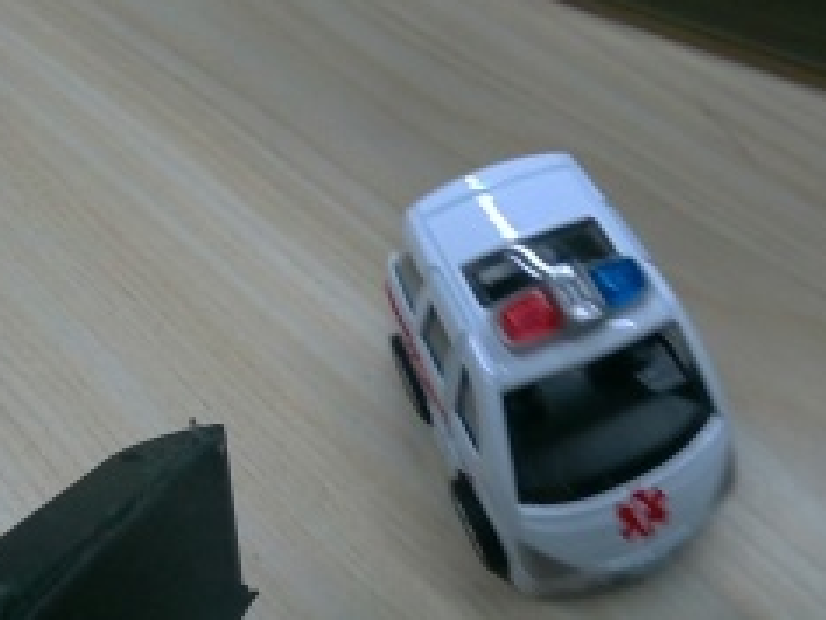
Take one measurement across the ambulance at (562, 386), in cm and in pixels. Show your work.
Physical size ≈ 6.4 cm
Opposite edges: (474, 171), (639, 573)
Size in pixels = sqrt((639 - 474)^2 + (573 - 171)^2) = 435 px
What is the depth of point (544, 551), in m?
0.109
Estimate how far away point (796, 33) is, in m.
0.185
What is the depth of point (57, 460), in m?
0.133
